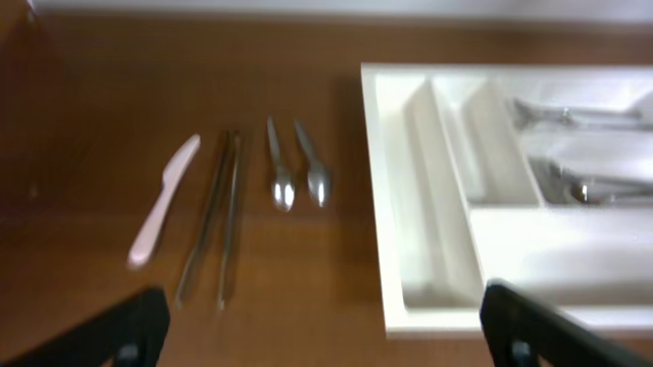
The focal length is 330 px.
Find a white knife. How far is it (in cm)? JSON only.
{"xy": [141, 250], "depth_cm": 34.8}
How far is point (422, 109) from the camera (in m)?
0.445
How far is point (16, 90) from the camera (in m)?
0.481
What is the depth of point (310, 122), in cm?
45.7
